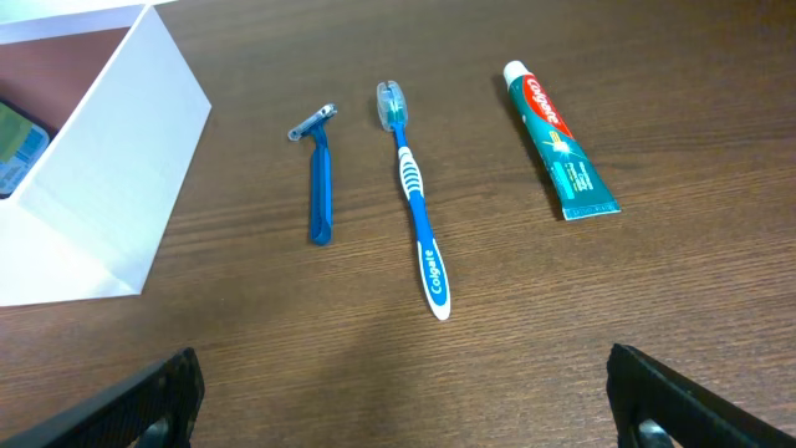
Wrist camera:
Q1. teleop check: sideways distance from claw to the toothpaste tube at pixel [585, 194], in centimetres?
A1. It comes to 11 cm right.

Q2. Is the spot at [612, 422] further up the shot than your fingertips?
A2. No.

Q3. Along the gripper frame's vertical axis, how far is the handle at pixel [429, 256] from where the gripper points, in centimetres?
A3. The gripper should go 4 cm down.

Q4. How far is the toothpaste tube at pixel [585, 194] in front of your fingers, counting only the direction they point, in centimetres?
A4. 16 cm ahead.

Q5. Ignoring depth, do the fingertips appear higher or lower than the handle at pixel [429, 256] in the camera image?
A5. In the camera image, the fingertips appear lower than the handle at pixel [429, 256].

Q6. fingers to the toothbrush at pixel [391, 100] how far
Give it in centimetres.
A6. Distance is 25 cm.

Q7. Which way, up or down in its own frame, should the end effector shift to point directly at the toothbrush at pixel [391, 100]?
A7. The gripper should go up.

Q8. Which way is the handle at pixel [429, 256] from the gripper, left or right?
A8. Looks like right.

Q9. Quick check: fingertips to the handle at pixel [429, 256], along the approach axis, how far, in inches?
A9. 5 in forward.

